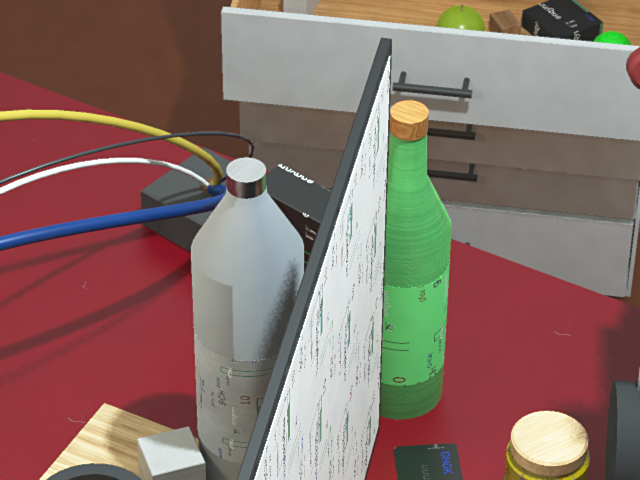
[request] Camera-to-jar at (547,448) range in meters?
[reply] 1.79 meters
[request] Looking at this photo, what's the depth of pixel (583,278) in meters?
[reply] 3.44 meters
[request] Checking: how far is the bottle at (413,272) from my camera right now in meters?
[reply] 1.87 meters
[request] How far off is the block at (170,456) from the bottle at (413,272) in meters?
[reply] 0.25 meters
